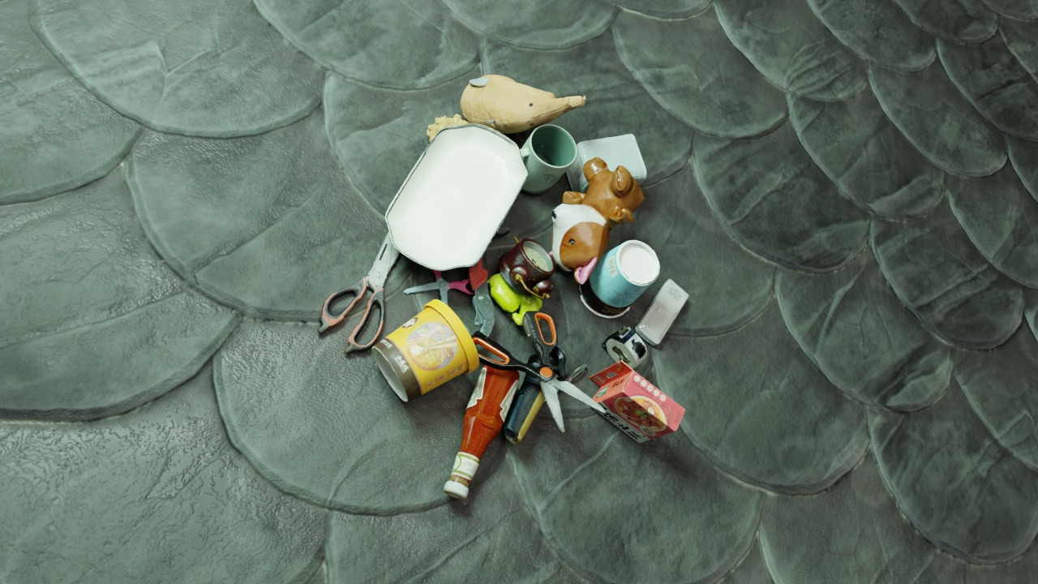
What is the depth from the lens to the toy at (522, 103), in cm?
124.1
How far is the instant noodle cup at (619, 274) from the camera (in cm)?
122.7
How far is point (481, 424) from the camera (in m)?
1.05
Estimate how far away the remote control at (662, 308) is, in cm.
129.1
